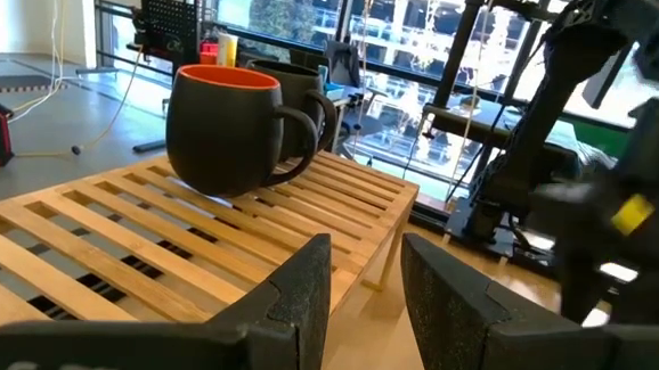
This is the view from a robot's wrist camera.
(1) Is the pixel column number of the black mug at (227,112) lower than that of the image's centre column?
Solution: yes
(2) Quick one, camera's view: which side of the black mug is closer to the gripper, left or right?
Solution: right
